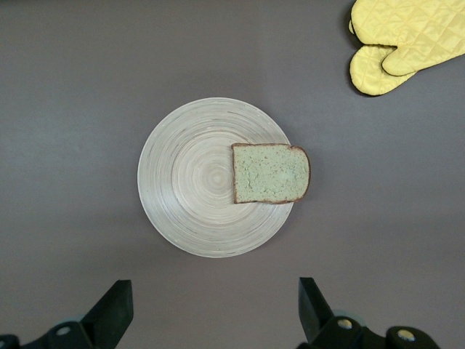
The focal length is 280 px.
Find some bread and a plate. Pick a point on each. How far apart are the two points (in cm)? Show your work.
Bread: pixel (272, 172), depth ≈ 51.7 cm
Plate: pixel (184, 174), depth ≈ 56.0 cm
Difference across the image ≈ 16.7 cm
Depth difference = 56.0 - 51.7 = 4.3 cm
Straight-line distance = sqrt(difference across the image^2 + depth difference^2) = sqrt(16.7^2 + 4.3^2) = 17.2 cm
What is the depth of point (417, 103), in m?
0.555
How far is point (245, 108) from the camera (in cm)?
52.3
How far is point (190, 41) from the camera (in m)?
0.554
